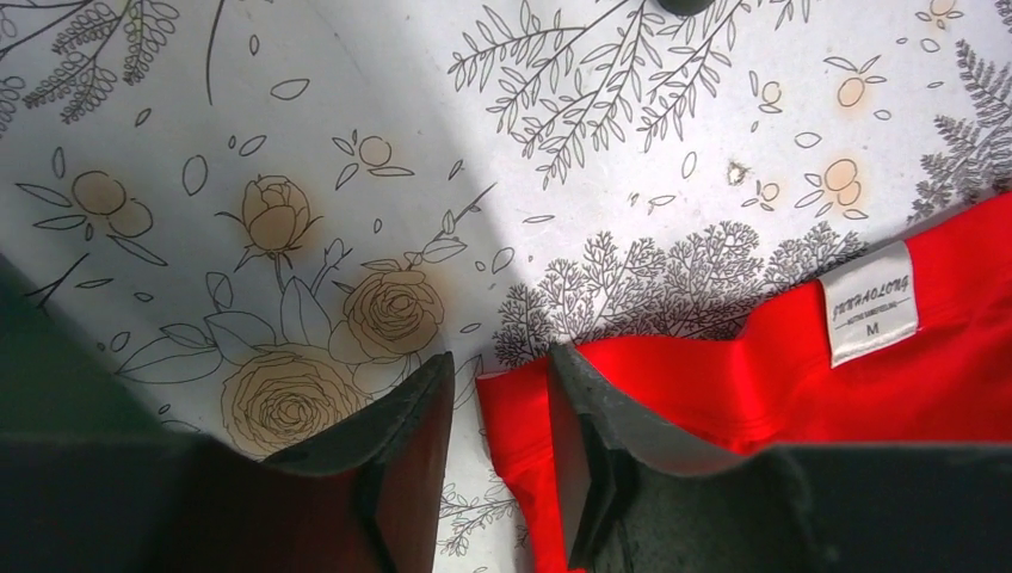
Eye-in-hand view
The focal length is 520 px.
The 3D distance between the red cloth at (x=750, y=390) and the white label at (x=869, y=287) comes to 2.1 inches.
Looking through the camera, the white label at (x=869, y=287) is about 6.6 inches away.
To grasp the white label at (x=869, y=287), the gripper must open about 1.3 inches.
